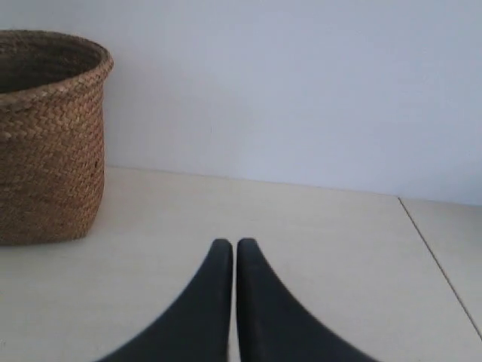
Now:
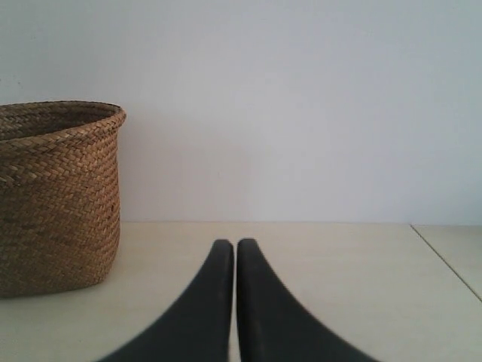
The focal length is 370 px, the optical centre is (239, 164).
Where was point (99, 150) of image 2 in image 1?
[81, 106]
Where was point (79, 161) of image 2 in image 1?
[59, 119]
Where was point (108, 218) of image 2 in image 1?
[91, 175]
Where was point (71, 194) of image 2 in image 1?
[50, 153]
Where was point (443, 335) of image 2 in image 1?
[412, 323]
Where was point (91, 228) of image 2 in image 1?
[72, 187]
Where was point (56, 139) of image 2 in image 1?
[31, 98]
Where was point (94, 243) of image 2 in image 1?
[76, 201]
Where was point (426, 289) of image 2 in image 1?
[404, 272]
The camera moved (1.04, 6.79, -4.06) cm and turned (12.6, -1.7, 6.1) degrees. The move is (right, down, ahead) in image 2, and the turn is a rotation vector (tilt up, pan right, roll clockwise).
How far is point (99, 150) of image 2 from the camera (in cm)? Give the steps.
In image 1: (81, 106)
Lens distortion: small
Corrected for the turn = (81, 106) rotated by (-12.6, 1.7, -6.1) degrees = (94, 204)
Shift in y = 204 - 150 = 54 px
Pixels from centre = 204 - 164 = 40 px
Depth = (focal length · move down - pixels from centre · move ahead) / shift = (370 · 6.79 - 40 · (-4.06)) / 54 = (2512.3 - (-162.4)) / 54 = 2674.7 / 54 = 49.5 cm
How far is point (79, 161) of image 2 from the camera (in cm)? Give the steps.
In image 1: (59, 119)
Lens distortion: small
Corrected for the turn = (59, 119) rotated by (-12.6, 1.7, -6.1) degrees = (72, 219)
Shift in y = 219 - 161 = 58 px
Pixels from centre = 219 - 164 = 55 px
Depth = (focal length · move down - pixels from centre · move ahead) / shift = (370 · 6.79 - 55 · (-4.06)) / 58 = (2512.3 - (-223.3)) / 58 = 2735.6 / 58 = 47.2 cm
